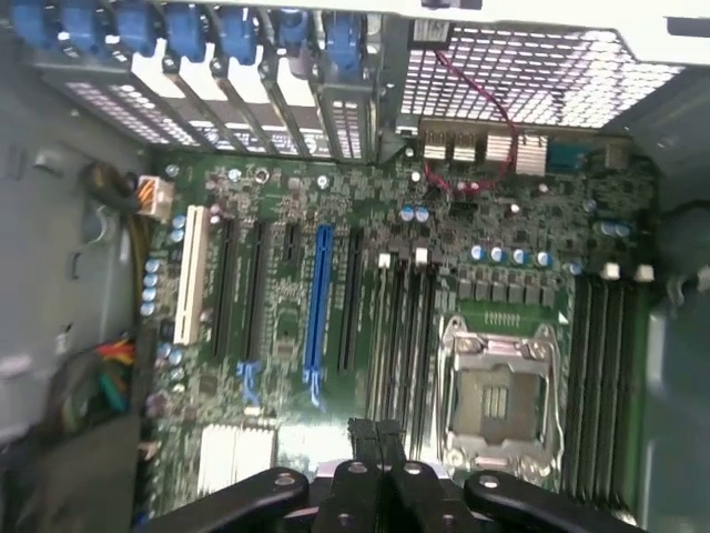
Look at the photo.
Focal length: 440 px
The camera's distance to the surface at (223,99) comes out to 20.4 cm.
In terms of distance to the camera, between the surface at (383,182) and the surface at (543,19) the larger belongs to the surface at (383,182).
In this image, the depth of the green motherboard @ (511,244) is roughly 28.1 cm.
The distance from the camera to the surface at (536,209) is 28.1 cm.
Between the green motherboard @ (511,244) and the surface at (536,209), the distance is 2.8 cm.
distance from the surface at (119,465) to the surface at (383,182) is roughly 22.8 cm
